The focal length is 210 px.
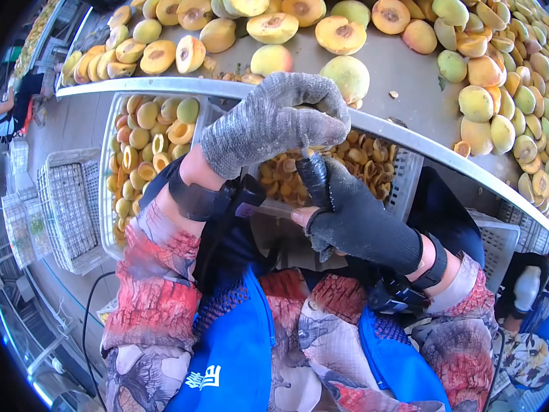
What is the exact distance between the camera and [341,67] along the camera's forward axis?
0.20m

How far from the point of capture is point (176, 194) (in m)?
0.18

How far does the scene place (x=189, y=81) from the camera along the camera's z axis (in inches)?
8.55

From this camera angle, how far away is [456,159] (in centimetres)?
18.8

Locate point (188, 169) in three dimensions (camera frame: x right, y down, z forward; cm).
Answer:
(-7.3, -3.0, 16.5)

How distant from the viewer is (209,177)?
16.8 centimetres

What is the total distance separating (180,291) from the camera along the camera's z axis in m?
0.20

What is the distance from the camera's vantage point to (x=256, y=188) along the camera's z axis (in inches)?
8.73

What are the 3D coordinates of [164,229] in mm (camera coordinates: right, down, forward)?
(-106, 23, 182)

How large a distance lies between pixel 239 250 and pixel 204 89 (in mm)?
238

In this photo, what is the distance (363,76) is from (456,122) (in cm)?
17.3

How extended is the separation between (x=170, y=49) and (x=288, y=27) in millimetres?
189

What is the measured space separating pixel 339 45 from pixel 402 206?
346 millimetres

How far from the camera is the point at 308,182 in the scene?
7.19 inches

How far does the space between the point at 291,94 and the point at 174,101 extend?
39.3 cm

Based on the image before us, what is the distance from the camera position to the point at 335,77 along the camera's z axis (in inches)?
8.19

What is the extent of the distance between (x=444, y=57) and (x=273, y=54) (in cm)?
26.0

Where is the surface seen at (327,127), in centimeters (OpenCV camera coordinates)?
(3.5, -5.3, 13.2)
